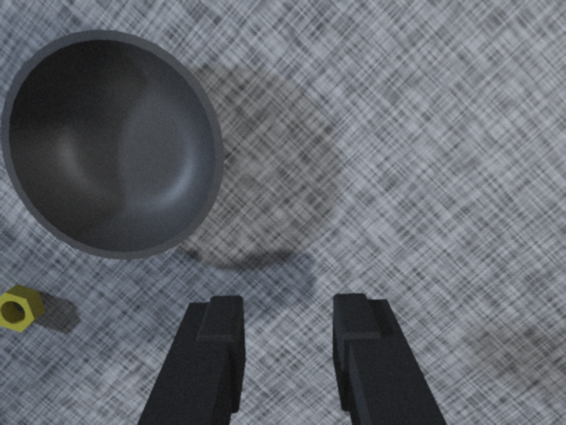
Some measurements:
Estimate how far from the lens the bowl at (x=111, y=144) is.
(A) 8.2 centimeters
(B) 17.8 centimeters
(B) 17.8 centimeters
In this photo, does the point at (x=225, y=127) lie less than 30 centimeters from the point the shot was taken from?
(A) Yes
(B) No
(A) Yes
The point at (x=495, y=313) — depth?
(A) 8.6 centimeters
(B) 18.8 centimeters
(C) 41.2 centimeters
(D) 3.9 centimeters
(B) 18.8 centimeters
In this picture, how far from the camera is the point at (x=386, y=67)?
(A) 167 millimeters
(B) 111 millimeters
(A) 167 millimeters
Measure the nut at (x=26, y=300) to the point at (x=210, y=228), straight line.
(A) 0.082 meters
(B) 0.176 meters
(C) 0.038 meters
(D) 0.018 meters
(A) 0.082 meters
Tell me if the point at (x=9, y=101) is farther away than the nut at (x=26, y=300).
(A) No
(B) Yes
(A) No
